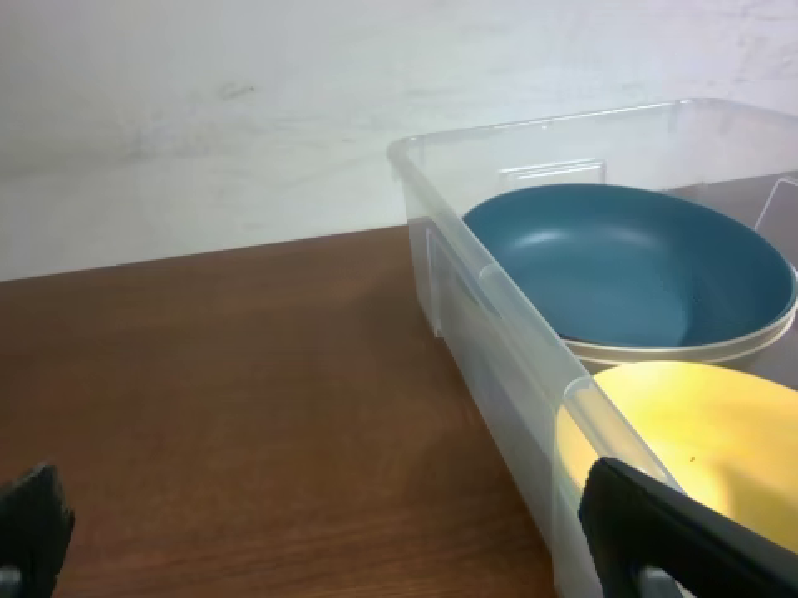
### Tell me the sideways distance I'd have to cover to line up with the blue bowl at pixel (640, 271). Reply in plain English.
Lining my fingers up with the blue bowl at pixel (640, 271) takes a sideways move of 23.6 cm right.

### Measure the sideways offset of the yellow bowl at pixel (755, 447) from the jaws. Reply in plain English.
Taken left-right from the claw, the yellow bowl at pixel (755, 447) is located 19.8 cm right.

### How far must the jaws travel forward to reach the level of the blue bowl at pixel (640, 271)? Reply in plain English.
The approach depth from the fingertips to the blue bowl at pixel (640, 271) is about 30.5 cm.

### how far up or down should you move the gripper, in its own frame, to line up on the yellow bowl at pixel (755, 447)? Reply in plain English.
In the gripper's frame, the vertical correction needed to align with the yellow bowl at pixel (755, 447) is 9.8 cm down.

